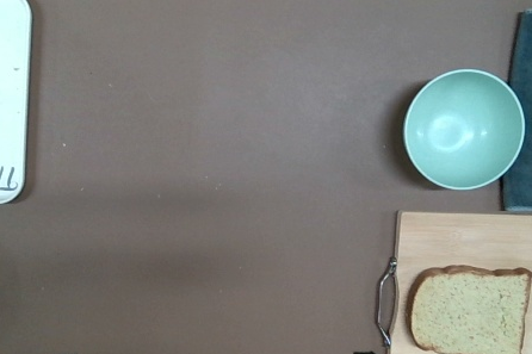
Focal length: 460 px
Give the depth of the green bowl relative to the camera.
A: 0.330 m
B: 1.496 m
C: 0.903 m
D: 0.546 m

D

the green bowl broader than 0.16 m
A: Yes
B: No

B

